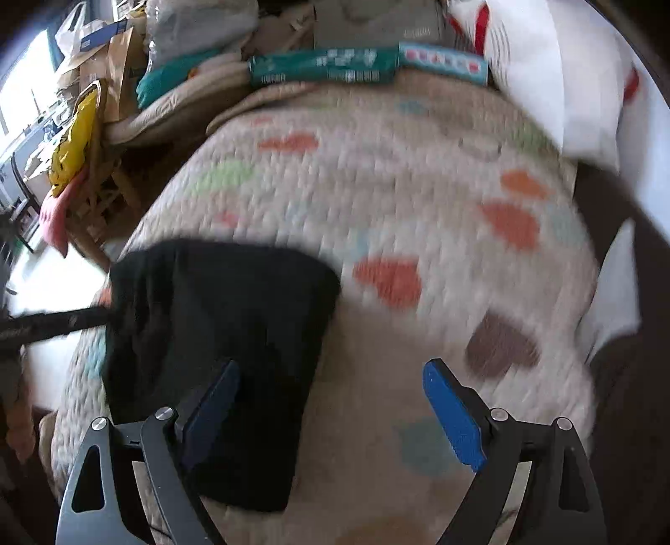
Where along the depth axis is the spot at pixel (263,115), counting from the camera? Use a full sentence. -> Along the camera's viewing axis, the spot at pixel (263,115) is 0.414 m out.
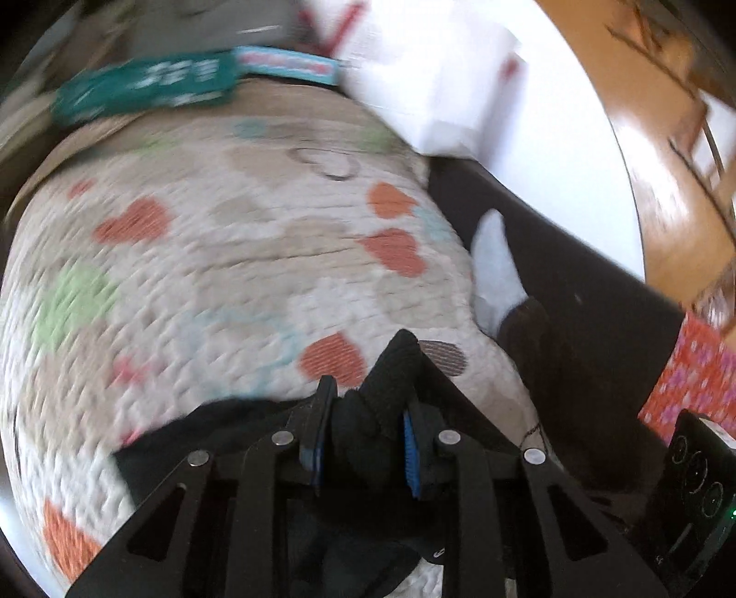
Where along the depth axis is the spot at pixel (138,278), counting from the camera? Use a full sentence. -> Along the camera's viewing axis, the spot at pixel (138,278) is 0.197 m out.
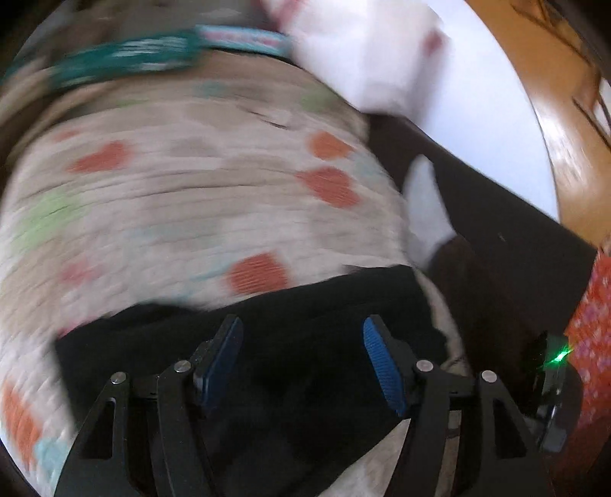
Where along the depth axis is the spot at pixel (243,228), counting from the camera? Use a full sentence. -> Along the camera's viewing axis, the spot at pixel (243,228) is 0.246 m out.
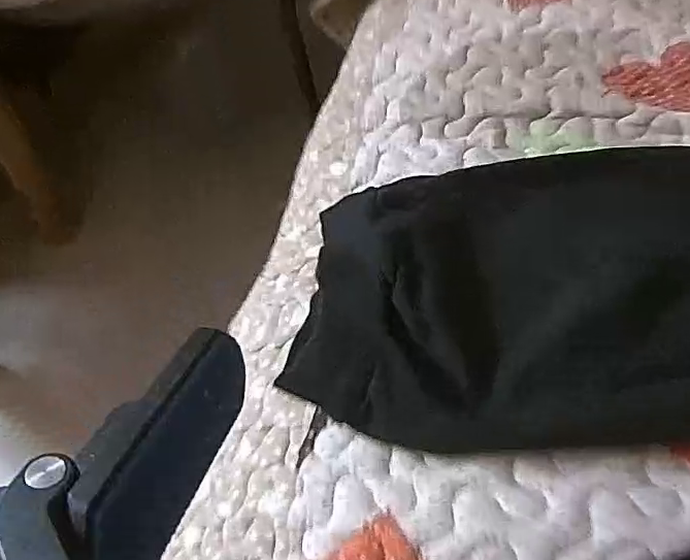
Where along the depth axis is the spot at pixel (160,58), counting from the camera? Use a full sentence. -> Along the camera's viewing axis, the spot at pixel (160,58) is 1.087 m out.
